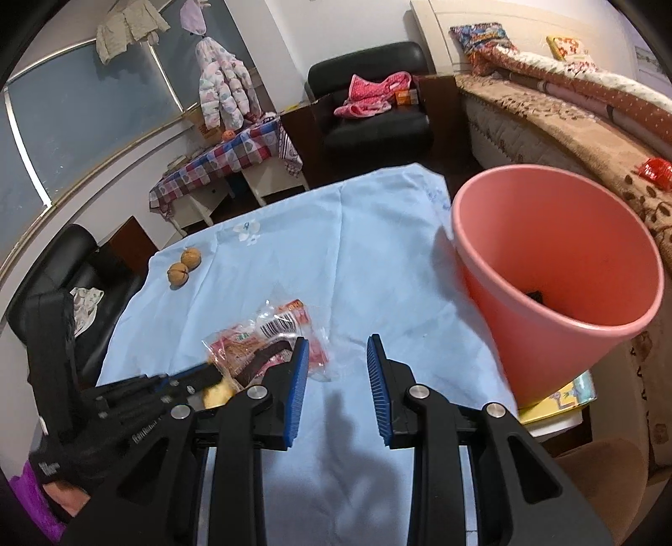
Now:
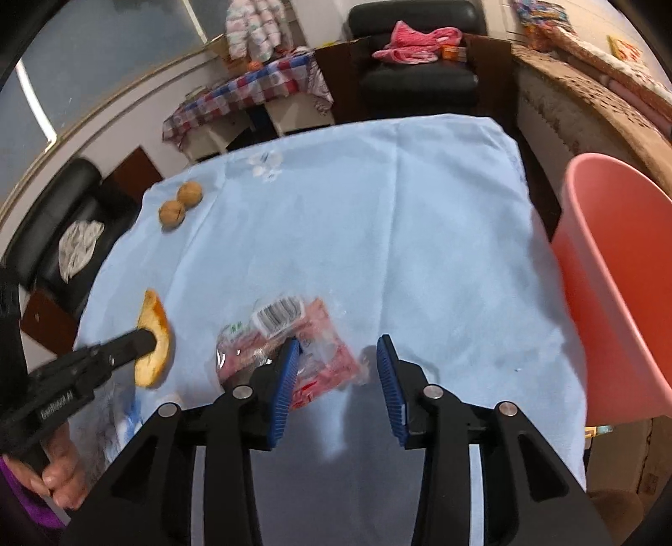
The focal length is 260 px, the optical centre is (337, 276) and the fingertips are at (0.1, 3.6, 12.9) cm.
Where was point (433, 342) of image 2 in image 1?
[362, 328]
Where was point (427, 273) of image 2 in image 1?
[360, 287]
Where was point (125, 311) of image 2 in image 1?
[146, 351]
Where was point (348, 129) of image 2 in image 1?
[306, 196]
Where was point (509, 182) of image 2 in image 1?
[422, 214]
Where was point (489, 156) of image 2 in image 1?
[409, 197]
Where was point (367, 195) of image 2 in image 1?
[320, 245]
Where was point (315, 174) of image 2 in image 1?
[283, 235]
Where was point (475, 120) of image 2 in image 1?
[402, 169]
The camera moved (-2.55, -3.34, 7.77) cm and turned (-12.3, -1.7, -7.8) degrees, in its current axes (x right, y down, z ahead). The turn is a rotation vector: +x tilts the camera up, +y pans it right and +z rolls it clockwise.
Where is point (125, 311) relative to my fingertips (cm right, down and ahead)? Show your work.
Same point in image 1: (146, 351)
Lens distortion: too large to triangulate
Depth by eye ≈ 21.1 cm
Right of the camera ≈ -23.2 cm
Down from the camera ≈ 3.8 cm
Offset = (right, down, depth) − fingertips = (-23.2, 3.8, 21.1) − (0.1, 3.6, 12.9) = (-23.3, 0.2, 8.2) cm
Would the fingertips close on that exact spot? no
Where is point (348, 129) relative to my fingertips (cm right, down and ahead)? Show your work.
Same point in image 1: (306, 196)
Lens distortion: too large to triangulate
Depth by eye ≈ 24.8 cm
Right of the camera ≈ 1.3 cm
Down from the camera ≈ -16.0 cm
Offset = (right, down, depth) − fingertips = (1.3, -16.0, 24.8) − (0.1, 3.6, 12.9) = (1.2, -19.6, 11.9) cm
Would the fingertips close on that exact spot? no
